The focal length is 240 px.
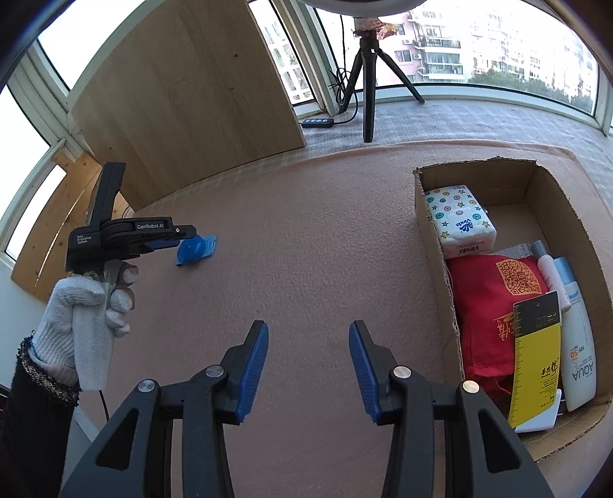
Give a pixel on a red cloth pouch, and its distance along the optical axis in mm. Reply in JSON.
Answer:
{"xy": [494, 306], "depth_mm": 127}

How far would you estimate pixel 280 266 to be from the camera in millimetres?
271

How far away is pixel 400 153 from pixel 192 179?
42.8 cm

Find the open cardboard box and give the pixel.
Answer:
[428, 229]

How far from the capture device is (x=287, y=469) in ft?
0.518

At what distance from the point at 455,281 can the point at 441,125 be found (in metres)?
0.313

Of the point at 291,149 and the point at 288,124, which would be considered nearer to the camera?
the point at 288,124

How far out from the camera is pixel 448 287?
135mm

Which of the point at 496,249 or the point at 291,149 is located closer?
the point at 496,249

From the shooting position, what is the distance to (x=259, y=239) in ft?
0.995

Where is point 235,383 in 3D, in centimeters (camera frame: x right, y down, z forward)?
(-2.5, 4.0, 7.2)

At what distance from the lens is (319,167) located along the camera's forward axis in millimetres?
335

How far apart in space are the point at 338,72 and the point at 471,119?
0.855 feet

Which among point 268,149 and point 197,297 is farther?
point 268,149

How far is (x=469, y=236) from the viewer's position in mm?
156

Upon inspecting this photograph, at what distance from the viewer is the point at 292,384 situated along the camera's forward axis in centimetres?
20.1

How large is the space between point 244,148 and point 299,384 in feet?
1.320

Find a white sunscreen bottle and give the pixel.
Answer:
(580, 344)

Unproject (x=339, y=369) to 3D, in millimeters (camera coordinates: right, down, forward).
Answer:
(28, 91, 194)

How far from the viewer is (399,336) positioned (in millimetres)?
190

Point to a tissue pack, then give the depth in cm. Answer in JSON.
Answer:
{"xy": [462, 226], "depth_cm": 16.2}
